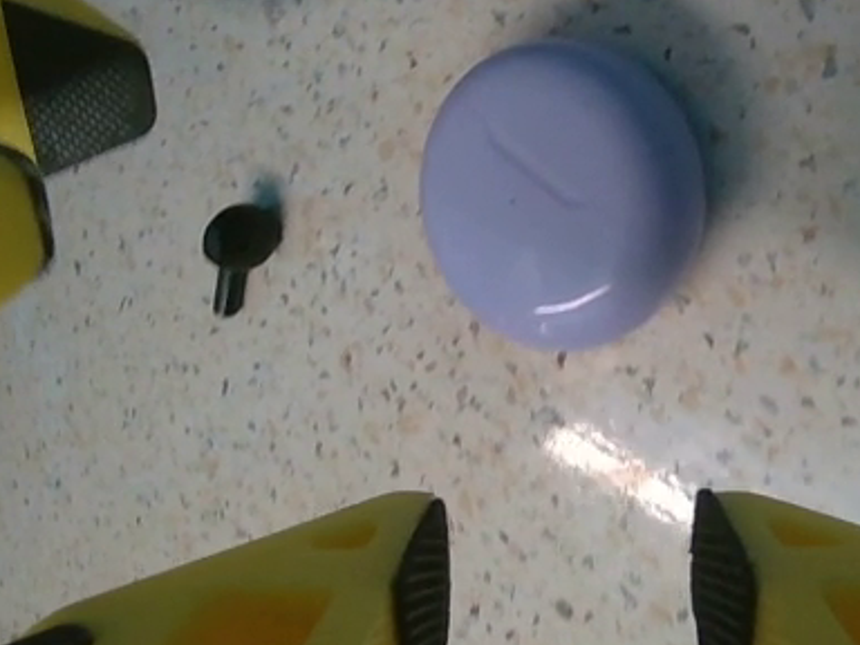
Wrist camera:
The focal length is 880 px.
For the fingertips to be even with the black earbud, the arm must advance 9.9 cm.
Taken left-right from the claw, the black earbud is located 7.2 cm to the left.
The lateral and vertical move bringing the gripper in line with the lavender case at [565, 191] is 0.0 cm to the left and 1.8 cm up.
